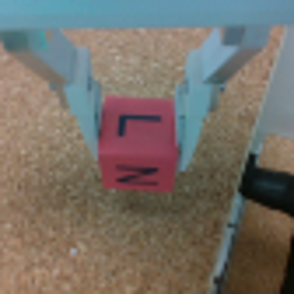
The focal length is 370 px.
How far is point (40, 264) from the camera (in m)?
0.212
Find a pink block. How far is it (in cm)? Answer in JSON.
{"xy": [138, 148], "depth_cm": 17.3}
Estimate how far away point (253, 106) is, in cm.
26.4
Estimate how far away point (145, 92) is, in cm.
27.8
